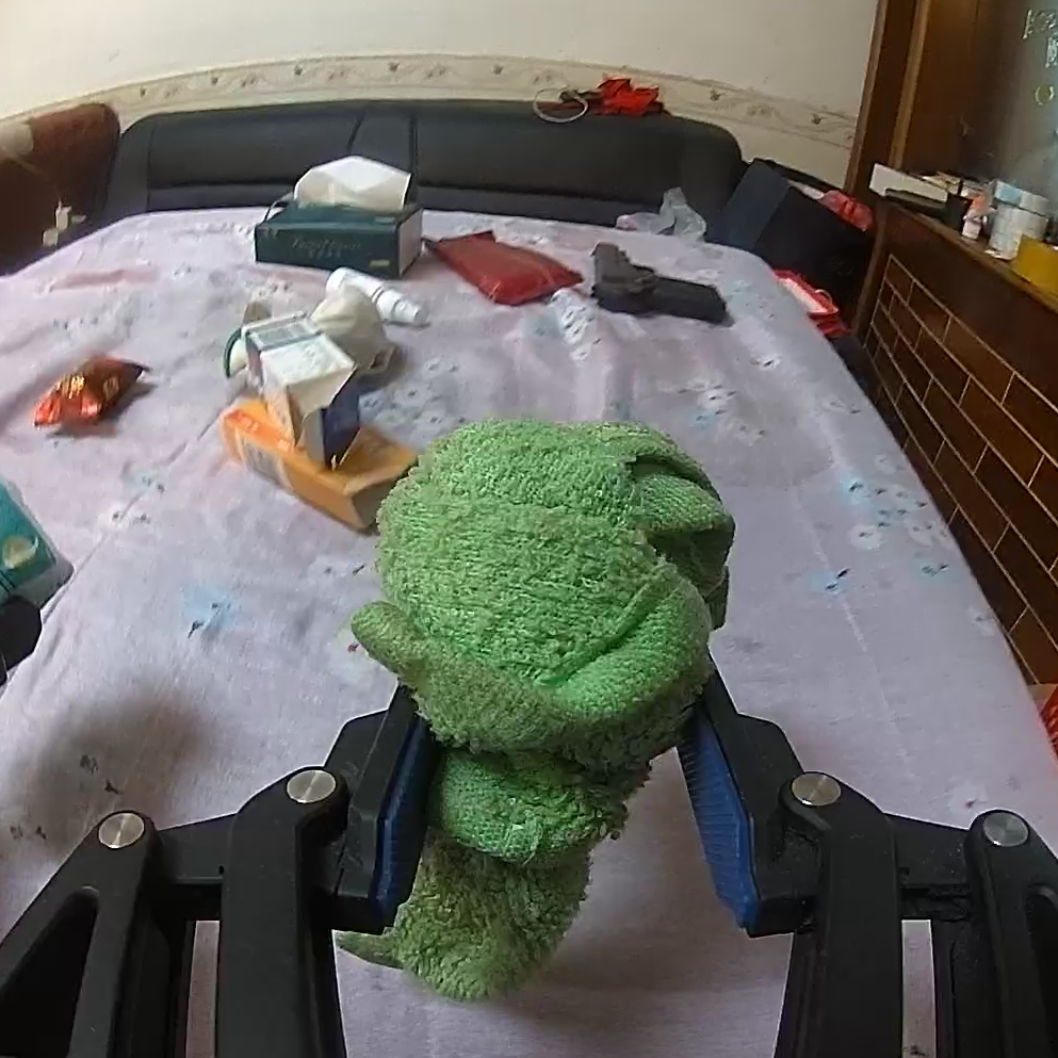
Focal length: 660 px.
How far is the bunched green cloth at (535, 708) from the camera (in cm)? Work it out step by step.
Real span ~ 4.3 cm
Opposite edges: (390, 671), (675, 745)
Apparent span = sqrt((675 - 390)**2 + (745 - 671)**2) = 294 px
Distance = focal length * real span / apparent span = 660 * 4.3 / 294 = 9.7 cm
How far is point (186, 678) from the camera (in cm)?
20.3
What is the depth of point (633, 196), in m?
1.45
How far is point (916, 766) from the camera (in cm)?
20.0
